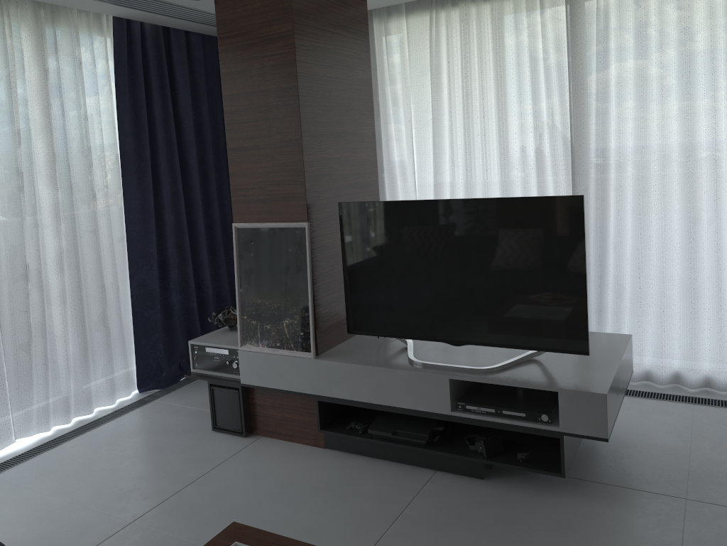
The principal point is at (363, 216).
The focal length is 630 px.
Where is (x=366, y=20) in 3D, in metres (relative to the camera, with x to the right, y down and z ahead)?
(0.02, -1.18, 3.77)

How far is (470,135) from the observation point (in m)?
4.27

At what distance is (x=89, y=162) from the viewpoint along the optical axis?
3.98 meters

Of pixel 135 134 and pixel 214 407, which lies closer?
pixel 214 407

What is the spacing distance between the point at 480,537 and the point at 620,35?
113 inches

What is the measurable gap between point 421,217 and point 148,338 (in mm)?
2393

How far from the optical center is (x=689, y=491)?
2.68 m

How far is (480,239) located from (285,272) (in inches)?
40.7

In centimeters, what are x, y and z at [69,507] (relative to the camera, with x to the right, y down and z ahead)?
(-136, 134, 290)

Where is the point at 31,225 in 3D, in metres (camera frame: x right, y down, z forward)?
(-1.95, 0.05, 3.69)

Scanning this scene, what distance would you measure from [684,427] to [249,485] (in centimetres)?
225

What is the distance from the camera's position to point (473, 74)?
4.26 m

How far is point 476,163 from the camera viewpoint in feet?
14.2

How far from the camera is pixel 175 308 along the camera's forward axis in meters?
4.60

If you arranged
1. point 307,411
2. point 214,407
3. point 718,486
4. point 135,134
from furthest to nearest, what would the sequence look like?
point 135,134 > point 214,407 > point 307,411 > point 718,486

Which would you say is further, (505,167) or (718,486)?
(505,167)

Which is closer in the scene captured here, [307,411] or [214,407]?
[307,411]

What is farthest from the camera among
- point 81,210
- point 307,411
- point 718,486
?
point 81,210

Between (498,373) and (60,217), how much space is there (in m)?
2.72

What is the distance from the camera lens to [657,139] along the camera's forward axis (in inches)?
147

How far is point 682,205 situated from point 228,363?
280 centimetres

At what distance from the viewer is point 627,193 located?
12.7ft

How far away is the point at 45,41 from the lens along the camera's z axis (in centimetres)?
374
